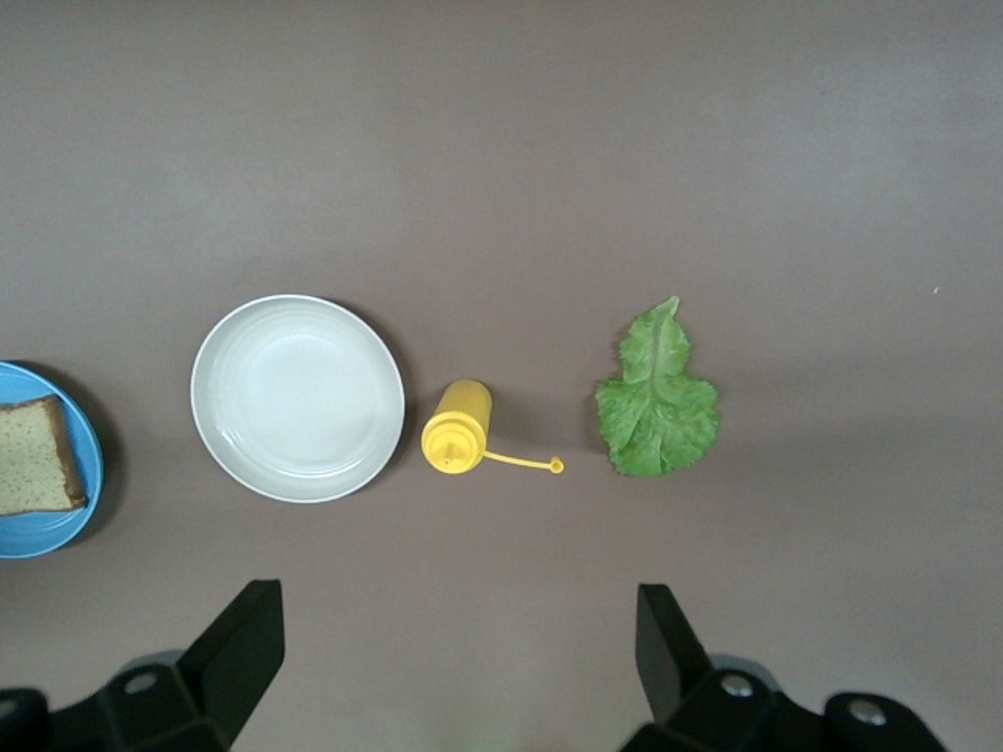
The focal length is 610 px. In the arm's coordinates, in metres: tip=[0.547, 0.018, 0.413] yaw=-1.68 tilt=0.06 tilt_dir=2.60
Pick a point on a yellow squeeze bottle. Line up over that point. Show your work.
Yellow squeeze bottle: pixel (455, 437)
Going straight down, the gripper lands at: (499, 368)
Offset right in the image ≈ -0.028 m
Offset up in the image ≈ -0.026 m
Image right, in the arm's axes = (cos(yaw), sin(yaw)) = (cos(-1.68), sin(-1.68)) = (-0.109, -0.994)
Image up, in the arm's axes = (-sin(yaw), cos(yaw)) = (0.994, -0.109)
Move = offset right · image right + offset up · image up = -0.028 · (-0.109, -0.994) + (-0.026) · (0.994, -0.109) = (-0.023, 0.031) m
Target = tip + move = (0.547, 0.018) + (-0.023, 0.031) = (0.524, 0.049) m
Length of the move = √((-0.023)² + 0.031²) = 0.039 m
Lined up to begin with (within 0.02 m)? 0.039 ≥ 0.02, so no
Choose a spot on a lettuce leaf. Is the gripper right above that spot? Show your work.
Lettuce leaf: pixel (660, 419)
Going straight down, the gripper lands at: (499, 368)
Offset right in the image ≈ 0.150 m
Offset up in the image ≈ -0.048 m
Image right, in the arm's axes = (cos(yaw), sin(yaw)) = (cos(-1.68), sin(-1.68)) = (-0.109, -0.994)
Image up, in the arm's axes = (-sin(yaw), cos(yaw)) = (0.994, -0.109)
Move = offset right · image right + offset up · image up = 0.150 · (-0.109, -0.994) + (-0.048) · (0.994, -0.109) = (-0.064, -0.144) m
Target = tip + move = (0.547, 0.018) + (-0.064, -0.144) = (0.483, -0.126) m
Length of the move = √((-0.064)² + (-0.144)²) = 0.158 m
Lined up (within 0.02 m)? 0.158 ≥ 0.02, so no
